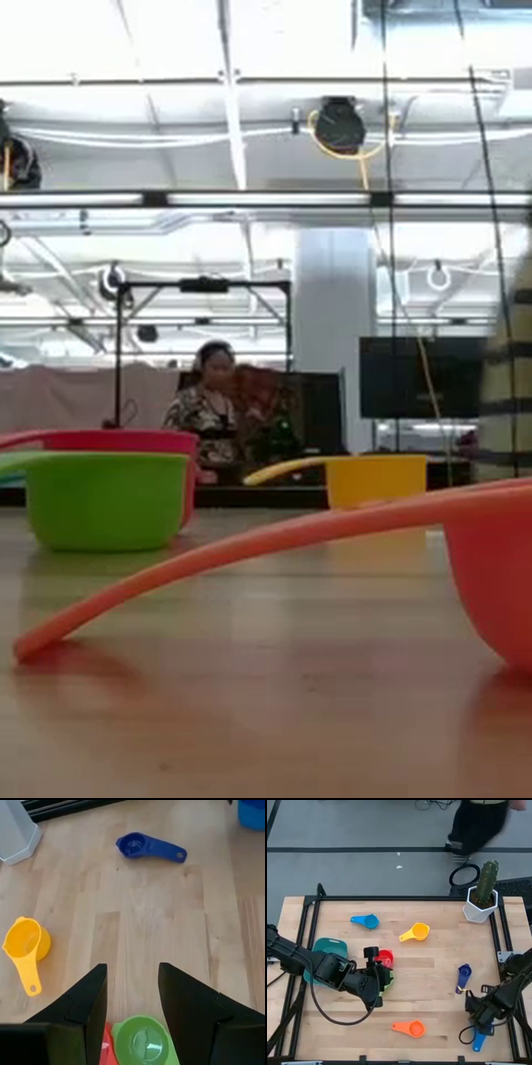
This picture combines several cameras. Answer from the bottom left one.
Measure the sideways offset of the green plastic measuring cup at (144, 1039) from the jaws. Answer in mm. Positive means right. 31
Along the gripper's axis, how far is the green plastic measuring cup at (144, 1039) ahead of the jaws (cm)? 15.2
